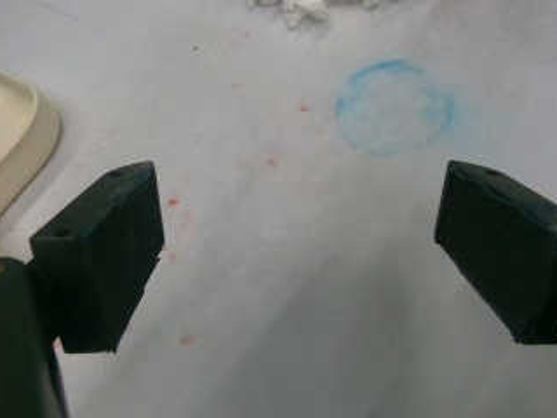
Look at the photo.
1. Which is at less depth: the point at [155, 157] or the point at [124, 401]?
The point at [124, 401] is the nearer one.
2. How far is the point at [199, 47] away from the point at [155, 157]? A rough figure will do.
Roughly 7 cm in a straight line.
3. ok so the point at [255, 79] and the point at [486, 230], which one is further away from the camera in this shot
It would be the point at [255, 79].
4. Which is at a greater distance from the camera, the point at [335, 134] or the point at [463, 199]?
I think the point at [335, 134].
